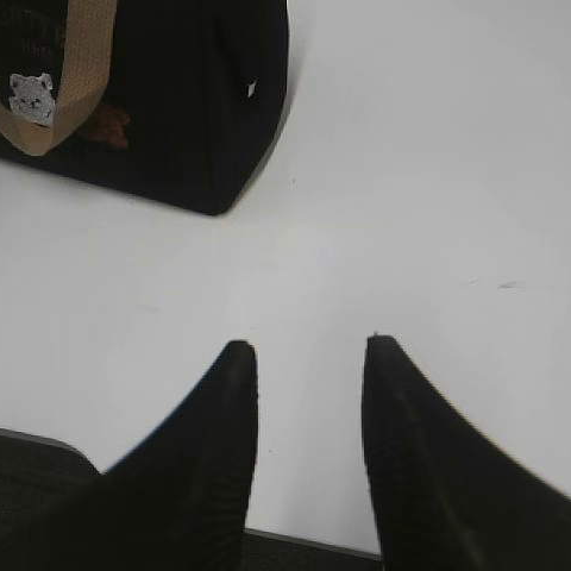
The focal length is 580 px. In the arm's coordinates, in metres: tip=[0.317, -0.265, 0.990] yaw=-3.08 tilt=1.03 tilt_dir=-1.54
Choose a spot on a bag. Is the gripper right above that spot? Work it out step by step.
Bag: at (163, 96)
Where the gripper would land: (284, 552)
Offset right in the image: about -0.077 m
Offset up in the image: about 0.229 m
Image right, in the arm's axes = (cos(yaw), sin(yaw)) = (cos(-3.08), sin(-3.08)) = (-0.998, -0.062)
Image up, in the arm's axes = (-sin(yaw), cos(yaw)) = (0.062, -0.998)
Move = offset right * image right + offset up * image up = -0.077 * (-0.998, -0.062) + 0.229 * (0.062, -0.998) = (0.091, -0.224) m
Goal = tip + move = (0.317, -0.265) + (0.091, -0.224) = (0.408, -0.489) m
Length of the move = sqrt(0.091^2 + (-0.224)^2) = 0.242 m
Lined up (within 0.02 m)? 0.242 >= 0.02, so no
